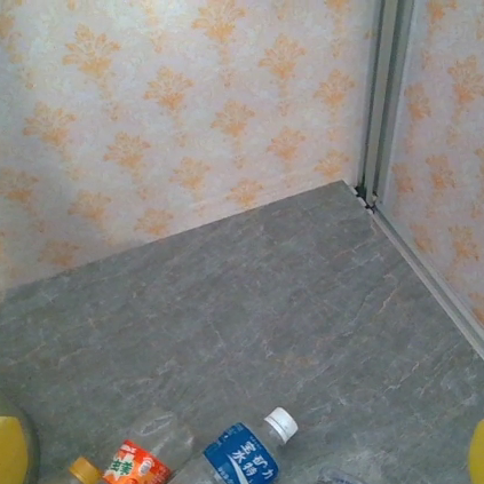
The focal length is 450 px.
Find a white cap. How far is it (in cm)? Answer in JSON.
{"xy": [280, 420], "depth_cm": 44.1}
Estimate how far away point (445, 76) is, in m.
0.50
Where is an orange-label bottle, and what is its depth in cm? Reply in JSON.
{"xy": [135, 471], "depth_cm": 41.5}
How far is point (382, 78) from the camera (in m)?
0.57
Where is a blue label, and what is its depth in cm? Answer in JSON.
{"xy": [239, 458], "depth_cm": 40.8}
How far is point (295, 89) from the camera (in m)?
0.58
